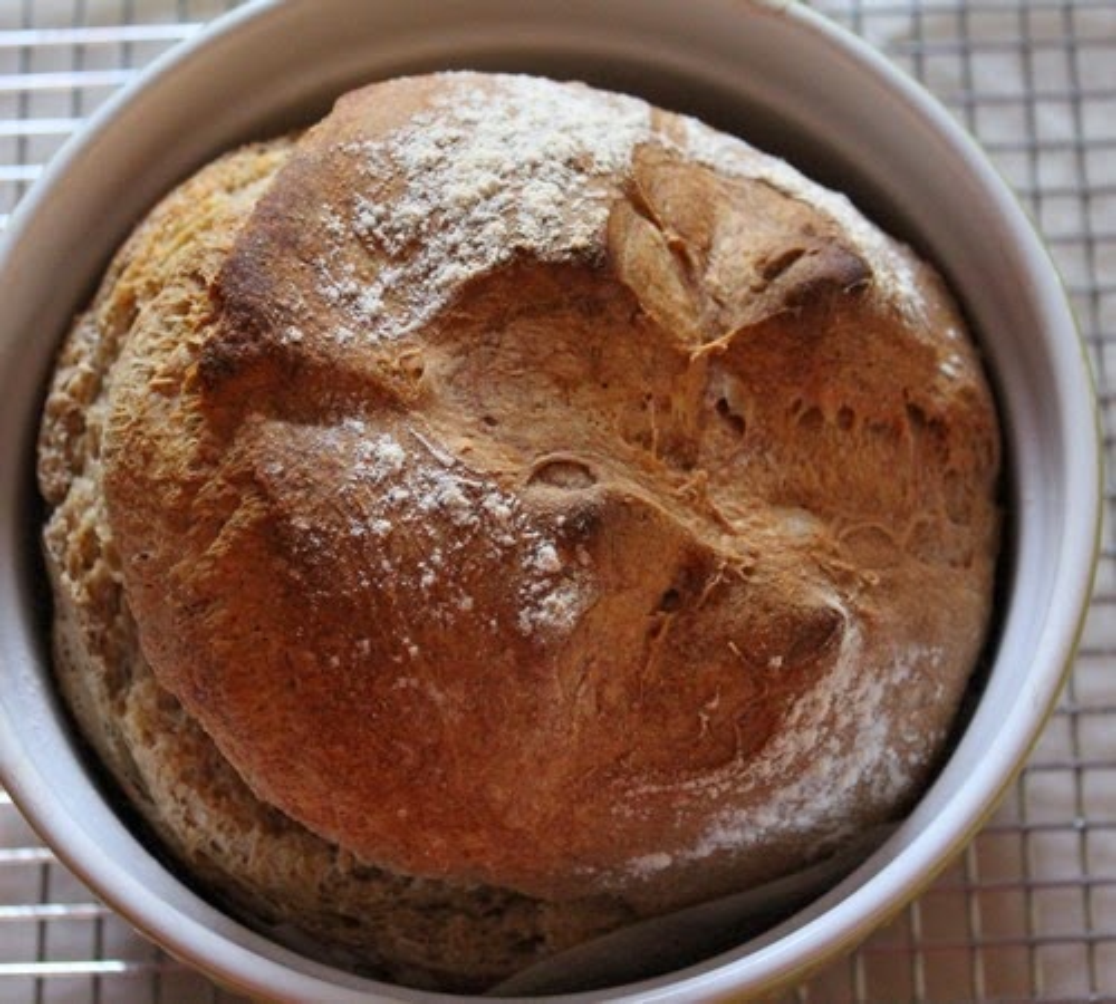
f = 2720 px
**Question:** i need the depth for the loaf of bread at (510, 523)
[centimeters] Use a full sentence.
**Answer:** In camera coordinates, the loaf of bread at (510, 523) has a depth of 53 centimeters.

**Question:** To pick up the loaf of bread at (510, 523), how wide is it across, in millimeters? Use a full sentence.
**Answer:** The span of the loaf of bread at (510, 523) from edge to edge is 190 millimeters.

